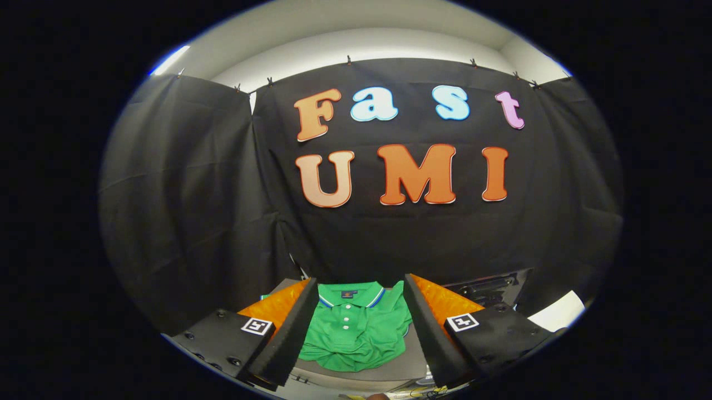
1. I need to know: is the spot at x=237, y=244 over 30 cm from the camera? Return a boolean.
True
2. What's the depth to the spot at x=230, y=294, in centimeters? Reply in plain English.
Estimated at 54.5 cm.
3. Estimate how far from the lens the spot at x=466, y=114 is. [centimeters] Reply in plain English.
The spot at x=466, y=114 sits about 72.6 cm away.
